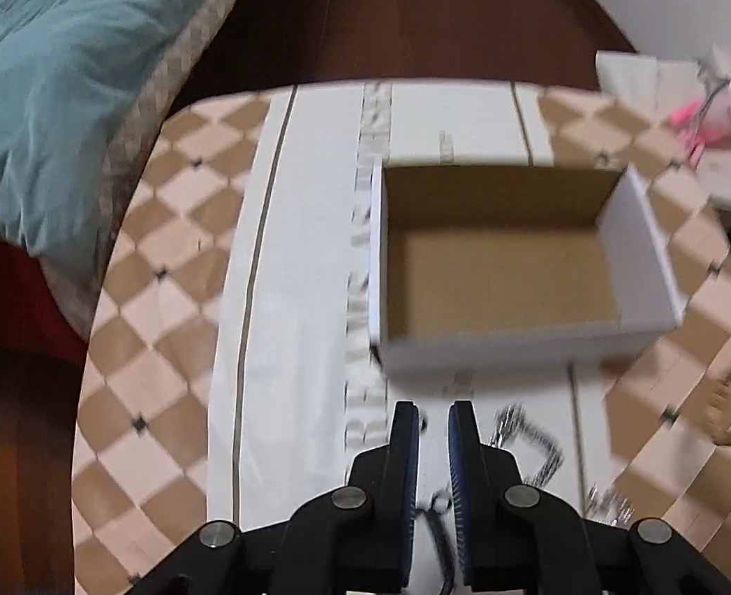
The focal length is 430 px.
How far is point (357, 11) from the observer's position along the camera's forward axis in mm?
1267

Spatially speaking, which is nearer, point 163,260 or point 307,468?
point 307,468

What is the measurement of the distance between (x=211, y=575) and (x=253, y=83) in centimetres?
130.0

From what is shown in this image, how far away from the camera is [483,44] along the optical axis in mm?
1130

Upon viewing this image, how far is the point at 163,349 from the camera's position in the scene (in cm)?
30.2

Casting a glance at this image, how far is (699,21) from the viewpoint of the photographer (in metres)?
0.648

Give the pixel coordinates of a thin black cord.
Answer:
[447,561]

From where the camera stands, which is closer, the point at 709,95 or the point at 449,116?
the point at 449,116

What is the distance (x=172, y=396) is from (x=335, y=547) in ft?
0.854

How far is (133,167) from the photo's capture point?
0.462m

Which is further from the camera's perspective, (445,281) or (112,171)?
(112,171)

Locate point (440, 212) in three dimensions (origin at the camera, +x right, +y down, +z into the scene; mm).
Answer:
(55, -63, 311)

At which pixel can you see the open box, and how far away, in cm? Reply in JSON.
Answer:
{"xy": [497, 247], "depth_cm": 30.9}

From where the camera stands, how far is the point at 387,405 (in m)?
0.270

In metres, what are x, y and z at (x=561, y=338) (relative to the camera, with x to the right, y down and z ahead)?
(0.107, 0.023, 0.217)

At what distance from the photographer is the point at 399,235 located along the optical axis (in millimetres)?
320

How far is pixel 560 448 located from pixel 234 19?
1.714 metres

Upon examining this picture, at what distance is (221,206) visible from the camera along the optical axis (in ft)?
1.157

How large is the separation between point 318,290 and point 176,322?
11.6cm
